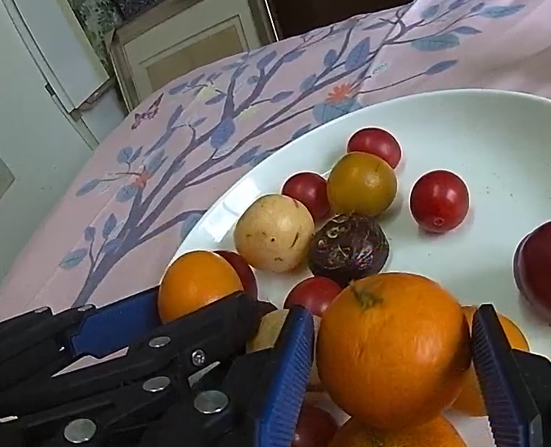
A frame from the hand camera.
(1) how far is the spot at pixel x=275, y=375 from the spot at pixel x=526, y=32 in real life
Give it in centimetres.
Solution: 36 cm
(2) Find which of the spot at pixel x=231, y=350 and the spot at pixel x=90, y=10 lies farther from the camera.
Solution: the spot at pixel x=90, y=10
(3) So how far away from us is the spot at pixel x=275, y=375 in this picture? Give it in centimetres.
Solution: 9 cm
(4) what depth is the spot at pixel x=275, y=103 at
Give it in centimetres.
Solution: 45 cm
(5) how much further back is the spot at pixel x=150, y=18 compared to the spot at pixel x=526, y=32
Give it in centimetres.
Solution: 97 cm
